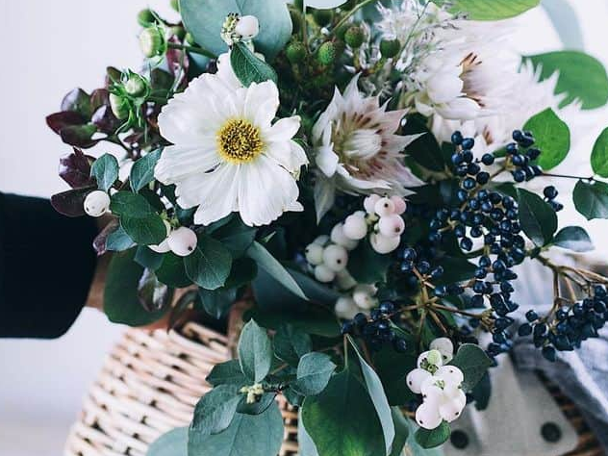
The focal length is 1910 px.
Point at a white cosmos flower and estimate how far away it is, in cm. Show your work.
Pixel: (230, 150)
Edges: (186, 88), (277, 217)
Size in pixels = √((277 − 186)² + (217 − 88)²) = 158 px
Actual size ≈ 7.4 cm
Depth = focal length × actual size ÷ size in pixels = 1910 × 7.4 ÷ 158 = 89.5 cm
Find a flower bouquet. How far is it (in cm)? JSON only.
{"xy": [360, 208], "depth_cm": 98.9}
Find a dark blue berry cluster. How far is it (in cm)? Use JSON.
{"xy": [587, 315], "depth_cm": 93.7}
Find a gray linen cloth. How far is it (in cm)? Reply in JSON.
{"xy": [597, 400], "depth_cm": 105.6}
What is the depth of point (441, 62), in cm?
96.8
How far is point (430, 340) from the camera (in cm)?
94.3
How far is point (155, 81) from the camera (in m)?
0.94
